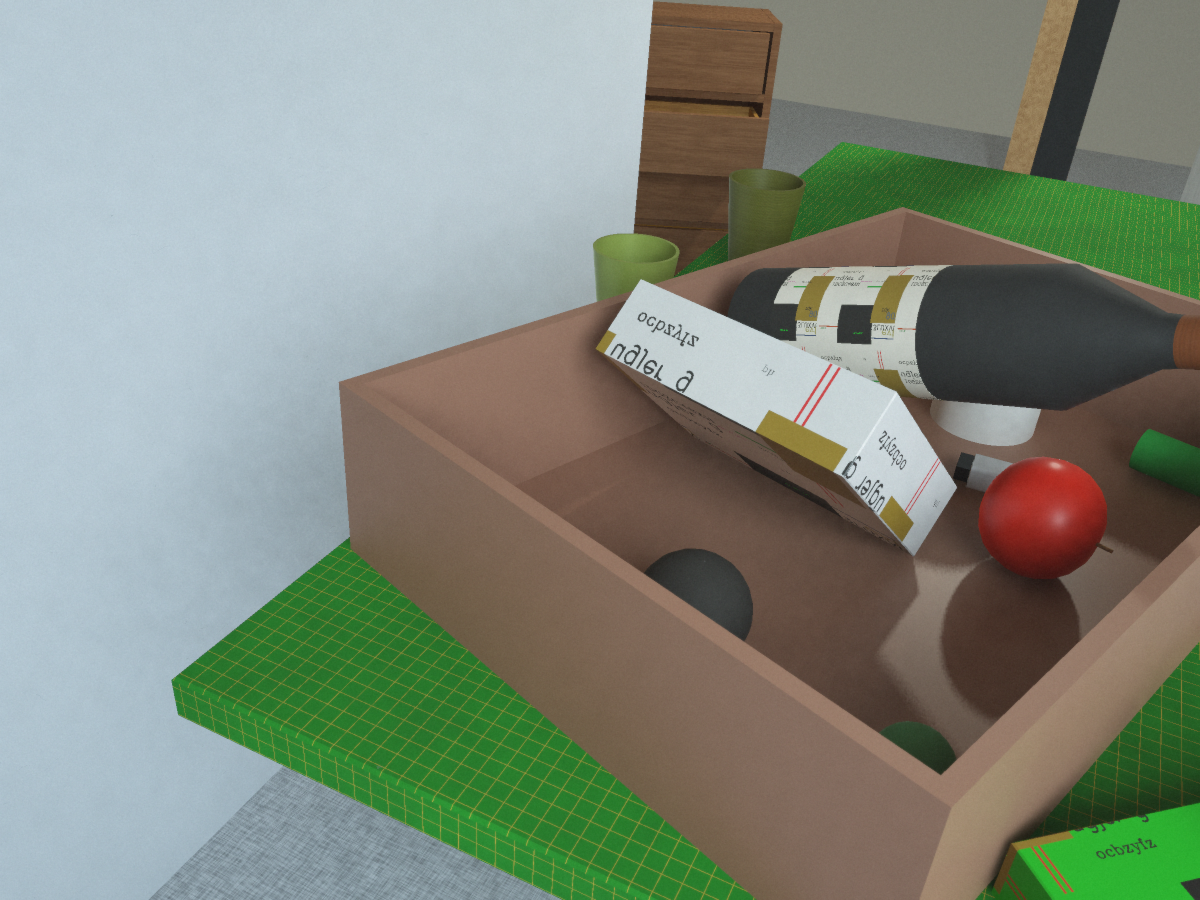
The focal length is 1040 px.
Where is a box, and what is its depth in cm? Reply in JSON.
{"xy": [783, 414], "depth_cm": 59.7}
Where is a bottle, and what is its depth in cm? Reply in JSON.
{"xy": [972, 329], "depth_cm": 62.1}
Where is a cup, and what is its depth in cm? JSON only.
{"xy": [761, 209], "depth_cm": 105.5}
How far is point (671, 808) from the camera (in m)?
0.490
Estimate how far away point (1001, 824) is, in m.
0.439
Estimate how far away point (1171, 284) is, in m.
1.189
